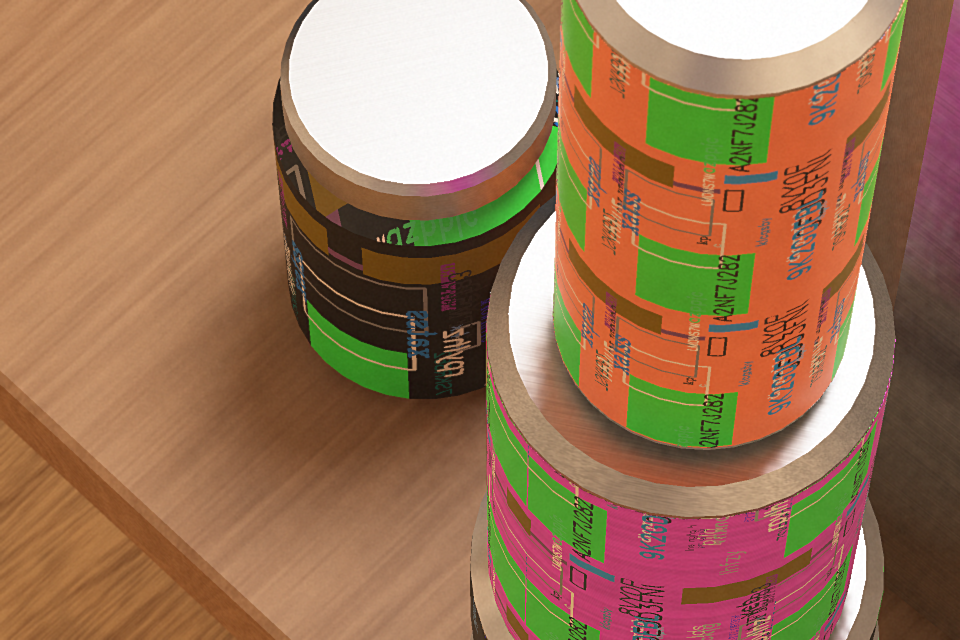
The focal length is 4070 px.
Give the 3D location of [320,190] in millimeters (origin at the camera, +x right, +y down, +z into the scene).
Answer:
(-35, -28, 890)

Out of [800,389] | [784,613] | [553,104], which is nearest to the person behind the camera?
[800,389]

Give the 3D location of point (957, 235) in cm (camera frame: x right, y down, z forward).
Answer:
(9.2, -1.6, 78.5)

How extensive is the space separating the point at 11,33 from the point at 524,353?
0.315m

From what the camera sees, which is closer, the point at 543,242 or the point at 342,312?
the point at 543,242

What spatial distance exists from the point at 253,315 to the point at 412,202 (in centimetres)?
10.9

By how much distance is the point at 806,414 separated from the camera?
72.4cm

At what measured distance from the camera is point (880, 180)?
0.874m

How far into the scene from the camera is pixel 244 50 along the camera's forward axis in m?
1.007

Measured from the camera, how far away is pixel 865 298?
73.4 cm

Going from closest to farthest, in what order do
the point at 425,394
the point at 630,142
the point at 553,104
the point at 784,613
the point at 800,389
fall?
1. the point at 630,142
2. the point at 800,389
3. the point at 784,613
4. the point at 553,104
5. the point at 425,394

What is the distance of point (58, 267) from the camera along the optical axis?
0.980 meters

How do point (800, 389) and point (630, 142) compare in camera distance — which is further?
point (800, 389)

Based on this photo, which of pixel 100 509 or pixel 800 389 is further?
pixel 100 509

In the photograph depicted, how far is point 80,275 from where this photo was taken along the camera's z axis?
97.9 centimetres

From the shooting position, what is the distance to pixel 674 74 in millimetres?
604

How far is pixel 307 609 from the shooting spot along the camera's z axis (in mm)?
940

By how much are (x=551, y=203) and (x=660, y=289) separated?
0.085 metres

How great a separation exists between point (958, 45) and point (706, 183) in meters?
0.117

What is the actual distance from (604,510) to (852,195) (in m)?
0.099

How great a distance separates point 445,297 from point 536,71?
59 mm

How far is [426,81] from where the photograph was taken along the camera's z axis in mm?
883

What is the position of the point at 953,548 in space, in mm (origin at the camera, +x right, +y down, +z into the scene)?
(104, 50, 895)
